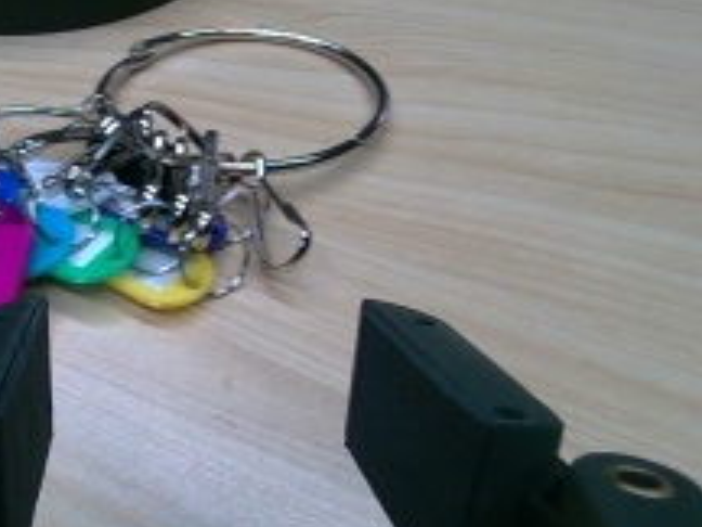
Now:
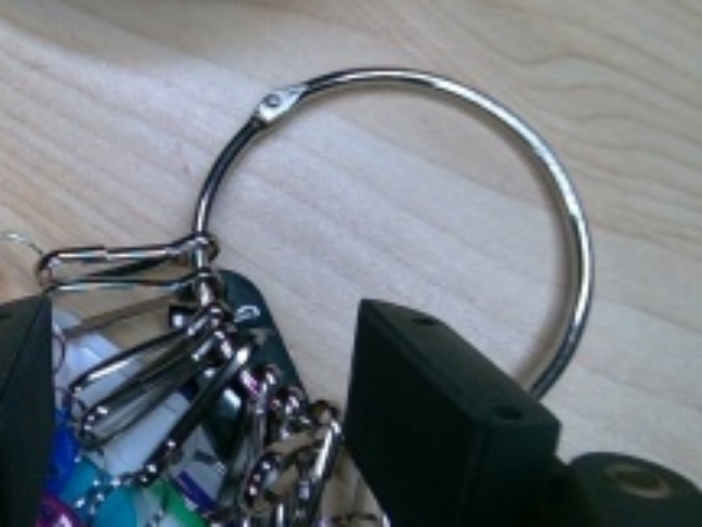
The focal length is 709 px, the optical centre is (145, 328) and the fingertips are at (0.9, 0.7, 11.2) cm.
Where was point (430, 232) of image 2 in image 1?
[270, 94]
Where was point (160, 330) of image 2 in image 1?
[84, 152]
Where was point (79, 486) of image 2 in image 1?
[24, 201]
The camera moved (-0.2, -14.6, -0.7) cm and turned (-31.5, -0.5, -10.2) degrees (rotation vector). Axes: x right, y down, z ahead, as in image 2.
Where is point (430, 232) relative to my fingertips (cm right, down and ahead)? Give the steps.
Same point in image 1: (270, 94)
Lens distortion: small
Without the rotation = (270, 94) rotated by (31.5, 0.5, 10.2) degrees = (438, -460)
Parallax in y = -460 - 232 = -692 px
Pixels from centre = -460 - 328 = -788 px
Depth = (focal length * move down - pixels from centre * move ahead) / parallax = (709 * (-14.6) - (-788) * (-0.7)) / (-692) = (-10351.4 - 551.6) / (-692) = -10903 / (-692) = 15.8 cm
Right of the camera = (x - centre x) * depth / focal length = (430 - 145) * 15.8 / 709 = 6.4 cm
Down from the camera = (y - centre y) * depth / focal length = (232 - 328) * 15.8 / 709 = -2.1 cm
Offset = (right, down, depth) - fingertips = (6.4, -2.1, 15.8) - (0.9, 0.7, 11.2) = (5.5, -2.8, 4.6) cm
Is that point where the fingertips would close? no
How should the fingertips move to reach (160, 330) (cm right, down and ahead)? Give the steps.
Same point in image 1: (84, 152)
Lens distortion: small
Without the rotation = (84, 152) rotated by (31.5, 0.5, 10.2) degrees = (157, -402)
Parallax in y = -402 - 330 = -732 px
Pixels from centre = -402 - 328 = -730 px
Depth = (focal length * move down - pixels from centre * move ahead) / parallax = (709 * (-14.6) - (-730) * (-0.7)) / (-732) = (-10351.4 - 511) / (-732) = -10862.4 / (-732) = 14.8 cm
Right of the camera = (x - centre x) * depth / focal length = (160 - 145) * 14.8 / 709 = 0.3 cm
Down from the camera = (y - centre y) * depth / focal length = (330 - 328) * 14.8 / 709 = 0.0 cm
Offset = (right, down, depth) - fingertips = (0.3, 0.0, 14.8) - (0.9, 0.7, 11.2) = (-0.6, -0.7, 3.6) cm
Is that point where the fingertips would close? no
